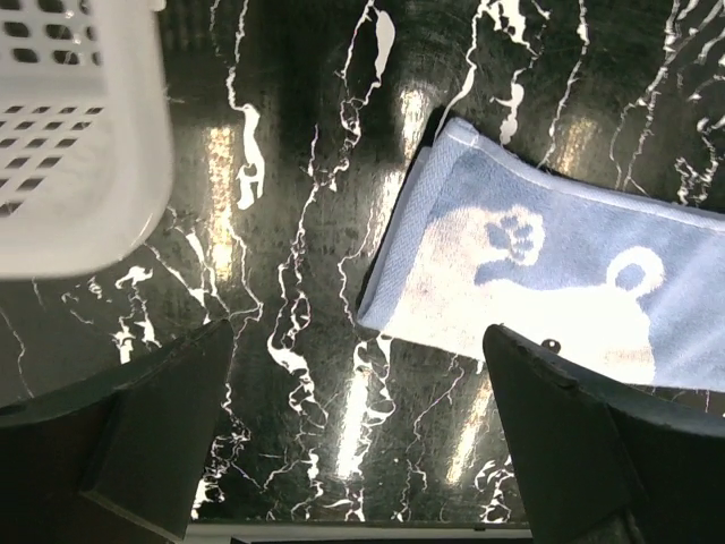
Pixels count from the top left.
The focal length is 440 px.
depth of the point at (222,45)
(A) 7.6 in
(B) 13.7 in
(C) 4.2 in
A
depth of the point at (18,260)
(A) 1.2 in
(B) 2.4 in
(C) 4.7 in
C
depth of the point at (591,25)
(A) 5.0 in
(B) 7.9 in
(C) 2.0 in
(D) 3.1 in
B
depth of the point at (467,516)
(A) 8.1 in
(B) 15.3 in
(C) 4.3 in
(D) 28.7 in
B
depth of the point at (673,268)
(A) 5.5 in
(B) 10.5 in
B
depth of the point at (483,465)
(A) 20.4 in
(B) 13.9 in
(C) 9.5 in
B
